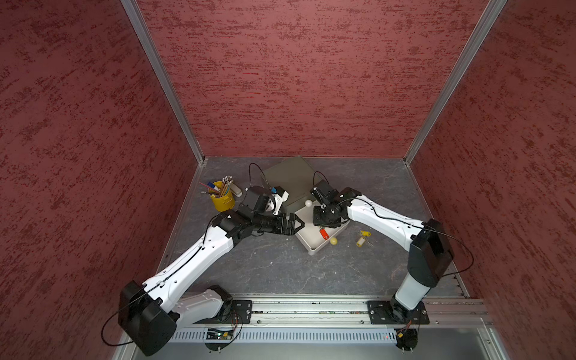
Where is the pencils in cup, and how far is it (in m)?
(220, 191), 0.937 m
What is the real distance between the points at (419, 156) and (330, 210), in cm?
83.2
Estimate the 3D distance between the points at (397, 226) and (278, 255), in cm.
53.1
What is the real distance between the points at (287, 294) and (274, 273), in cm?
8.9
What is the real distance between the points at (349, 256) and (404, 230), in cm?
44.7
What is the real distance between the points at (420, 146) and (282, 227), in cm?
93.4
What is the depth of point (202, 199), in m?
1.06
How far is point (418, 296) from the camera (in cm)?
57.0
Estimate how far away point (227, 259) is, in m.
0.88
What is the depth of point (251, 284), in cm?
81.6
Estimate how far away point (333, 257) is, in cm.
88.5
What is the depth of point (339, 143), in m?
1.20
